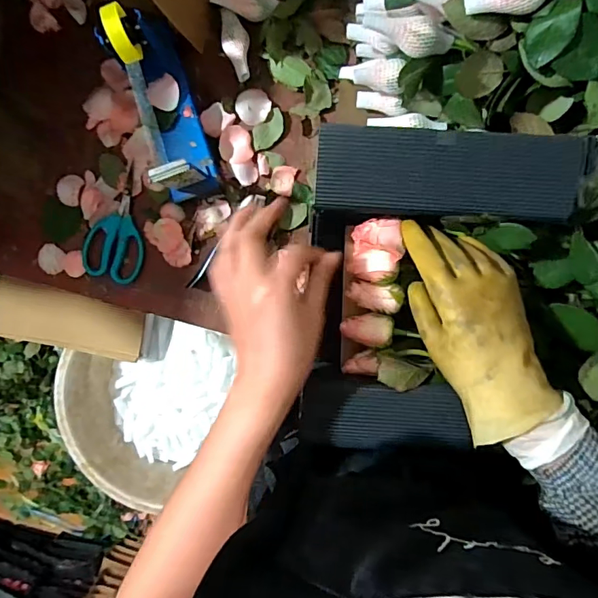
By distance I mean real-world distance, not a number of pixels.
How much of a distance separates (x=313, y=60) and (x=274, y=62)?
46 millimetres

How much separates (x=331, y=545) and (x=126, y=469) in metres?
1.18

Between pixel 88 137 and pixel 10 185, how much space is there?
0.11 meters

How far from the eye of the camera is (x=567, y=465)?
0.34m

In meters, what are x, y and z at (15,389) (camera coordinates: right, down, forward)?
(-0.875, 0.280, 1.430)

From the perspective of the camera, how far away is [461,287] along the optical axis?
0.37m

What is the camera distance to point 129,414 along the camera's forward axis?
1.26 meters

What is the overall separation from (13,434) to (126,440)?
52.9 centimetres

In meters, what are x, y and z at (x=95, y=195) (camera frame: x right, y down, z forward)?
(-0.255, -0.130, 0.573)

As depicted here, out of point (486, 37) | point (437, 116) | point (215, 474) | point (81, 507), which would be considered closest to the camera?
point (215, 474)

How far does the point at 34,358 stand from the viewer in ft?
4.64

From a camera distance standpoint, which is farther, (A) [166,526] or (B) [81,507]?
(B) [81,507]

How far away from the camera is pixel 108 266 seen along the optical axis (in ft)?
1.91

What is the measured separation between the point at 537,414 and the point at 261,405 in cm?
20.8

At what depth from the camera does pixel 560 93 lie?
0.43m

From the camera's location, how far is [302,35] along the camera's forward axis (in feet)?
1.75

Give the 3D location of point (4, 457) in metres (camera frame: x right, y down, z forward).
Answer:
(-0.975, 0.525, 1.538)

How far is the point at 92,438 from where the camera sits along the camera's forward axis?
3.984 ft

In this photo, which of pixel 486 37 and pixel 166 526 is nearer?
pixel 166 526

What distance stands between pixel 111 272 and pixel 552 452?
510 millimetres

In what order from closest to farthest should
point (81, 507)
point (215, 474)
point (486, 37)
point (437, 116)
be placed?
point (215, 474) < point (486, 37) < point (437, 116) < point (81, 507)

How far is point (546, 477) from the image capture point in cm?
35.1

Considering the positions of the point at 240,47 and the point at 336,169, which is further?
the point at 240,47
